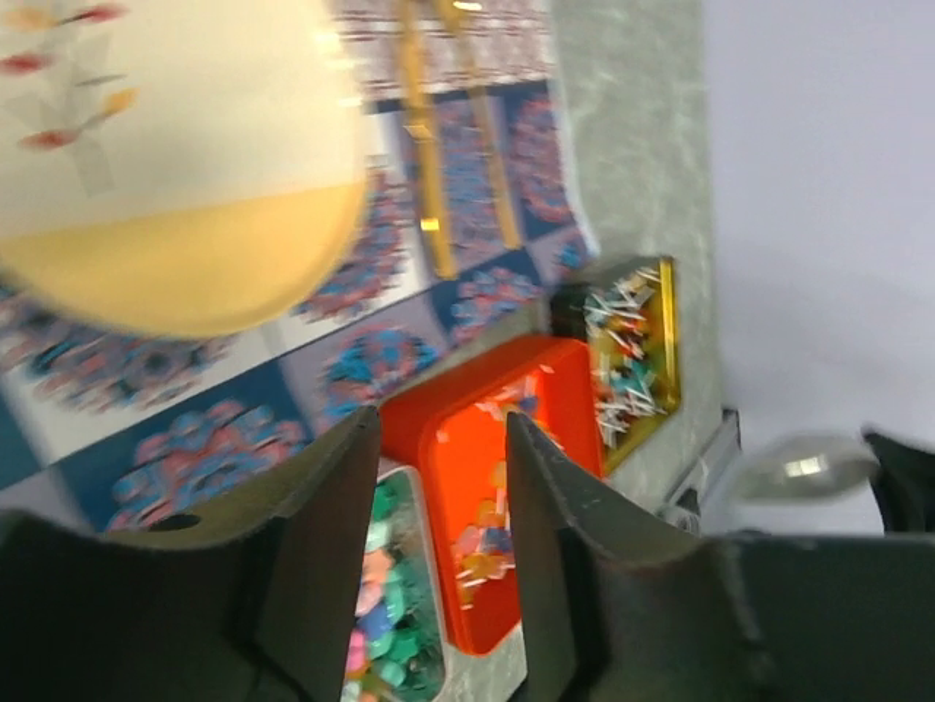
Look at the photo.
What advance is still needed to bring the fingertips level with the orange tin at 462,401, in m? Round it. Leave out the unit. 0.13
